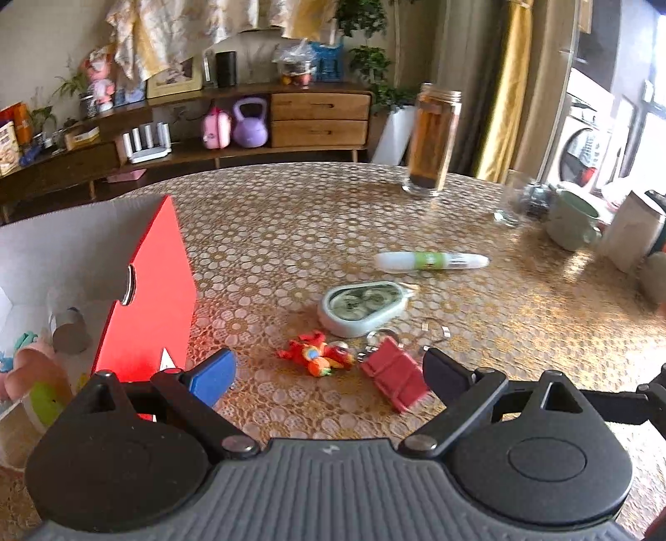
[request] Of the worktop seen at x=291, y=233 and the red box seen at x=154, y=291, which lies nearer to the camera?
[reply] That would be the red box.
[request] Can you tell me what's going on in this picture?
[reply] A black gripper reaches over a table with a shiny floral-patterned cover, where a few small items lie beside an open box, with a wooden cabinet and plants in the background.
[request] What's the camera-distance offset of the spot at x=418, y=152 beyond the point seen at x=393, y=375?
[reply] Around 21.0 cm deeper.
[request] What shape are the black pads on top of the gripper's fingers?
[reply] They are rounded, with a circular outline marked on top.
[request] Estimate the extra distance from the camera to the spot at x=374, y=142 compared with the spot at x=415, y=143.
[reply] 120.4 cm, approximately.
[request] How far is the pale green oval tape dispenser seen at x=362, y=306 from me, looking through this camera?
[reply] I'd estimate 26.8 cm.
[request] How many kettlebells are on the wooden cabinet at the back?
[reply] Just one.
